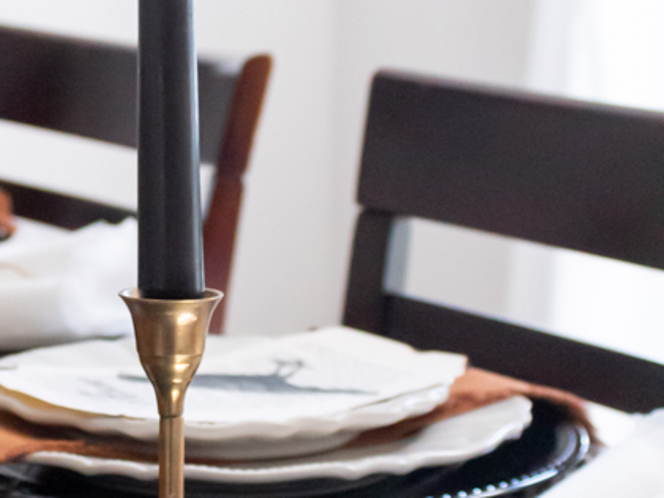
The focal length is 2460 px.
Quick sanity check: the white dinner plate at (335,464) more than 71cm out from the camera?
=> yes
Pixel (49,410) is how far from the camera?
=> 109.6cm
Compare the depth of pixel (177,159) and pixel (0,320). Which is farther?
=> pixel (0,320)
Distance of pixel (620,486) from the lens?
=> 100.7cm
